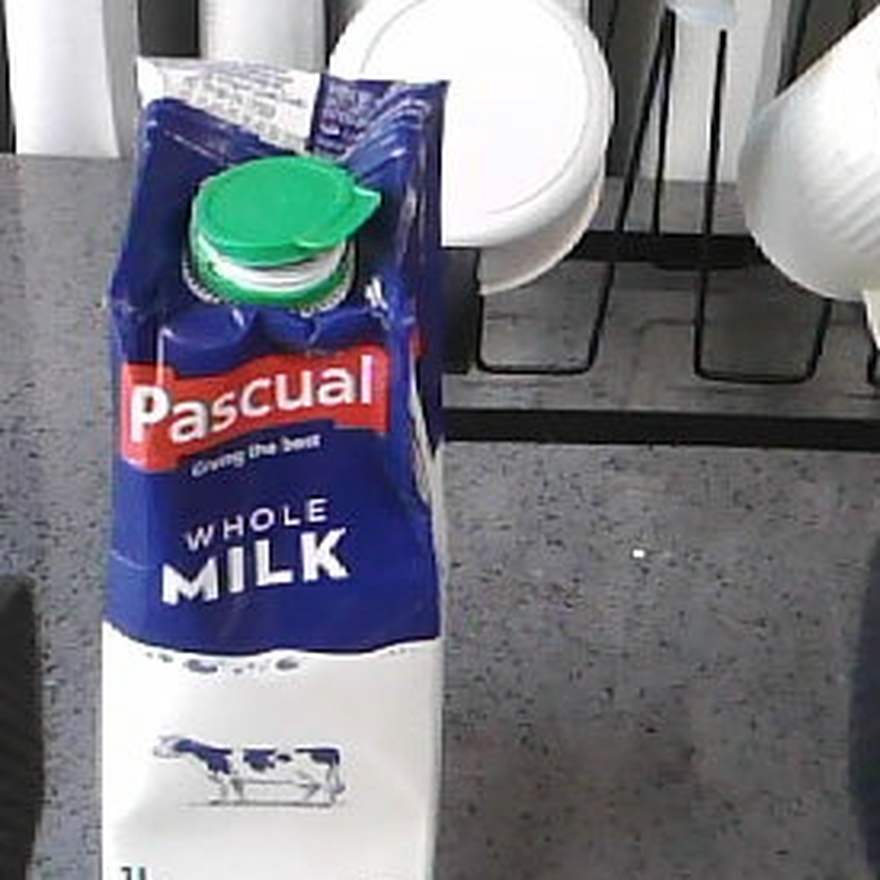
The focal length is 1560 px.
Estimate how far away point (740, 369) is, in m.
0.588
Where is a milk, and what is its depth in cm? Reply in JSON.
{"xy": [280, 616], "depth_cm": 30.4}
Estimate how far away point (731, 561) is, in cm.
50.1
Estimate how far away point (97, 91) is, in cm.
67.7
